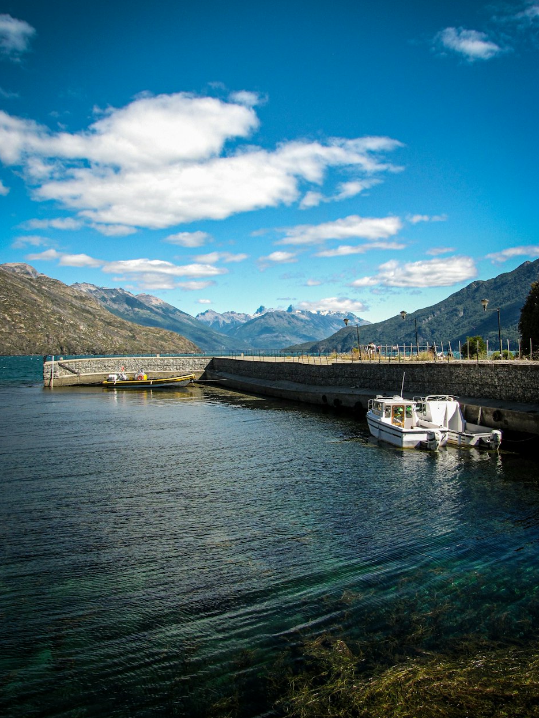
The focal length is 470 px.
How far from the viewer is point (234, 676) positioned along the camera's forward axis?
7.24m

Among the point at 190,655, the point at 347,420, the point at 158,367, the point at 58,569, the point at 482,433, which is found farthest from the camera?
the point at 158,367

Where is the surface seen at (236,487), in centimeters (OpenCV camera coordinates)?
(-125, 490, 1800)

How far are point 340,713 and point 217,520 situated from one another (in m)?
8.35

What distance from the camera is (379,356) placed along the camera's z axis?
162 feet

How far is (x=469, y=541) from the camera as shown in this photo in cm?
1258

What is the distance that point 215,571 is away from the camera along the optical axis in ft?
35.8

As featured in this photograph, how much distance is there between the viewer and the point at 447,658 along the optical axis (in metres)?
7.51

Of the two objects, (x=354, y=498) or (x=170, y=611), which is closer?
(x=170, y=611)

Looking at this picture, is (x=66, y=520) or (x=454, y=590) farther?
(x=66, y=520)

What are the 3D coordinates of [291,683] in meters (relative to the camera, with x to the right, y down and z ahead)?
(0.33, 4.80, 7.03)

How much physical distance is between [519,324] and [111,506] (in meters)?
53.9

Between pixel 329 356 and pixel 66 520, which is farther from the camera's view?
pixel 329 356

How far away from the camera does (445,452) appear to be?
23.9 m

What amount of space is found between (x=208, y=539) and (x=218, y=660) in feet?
17.3

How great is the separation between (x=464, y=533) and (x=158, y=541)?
842 centimetres

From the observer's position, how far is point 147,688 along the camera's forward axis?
7079mm

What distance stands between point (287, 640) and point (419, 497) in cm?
1000

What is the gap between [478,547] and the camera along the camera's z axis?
12223 mm

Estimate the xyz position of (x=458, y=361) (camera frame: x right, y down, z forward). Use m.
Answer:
(13.36, 0.21, 33.24)

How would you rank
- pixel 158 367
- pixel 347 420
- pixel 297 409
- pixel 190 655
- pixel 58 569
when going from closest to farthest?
pixel 190 655 → pixel 58 569 → pixel 347 420 → pixel 297 409 → pixel 158 367

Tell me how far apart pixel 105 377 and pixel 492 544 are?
67695mm

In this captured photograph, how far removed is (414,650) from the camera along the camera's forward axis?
7.73 meters
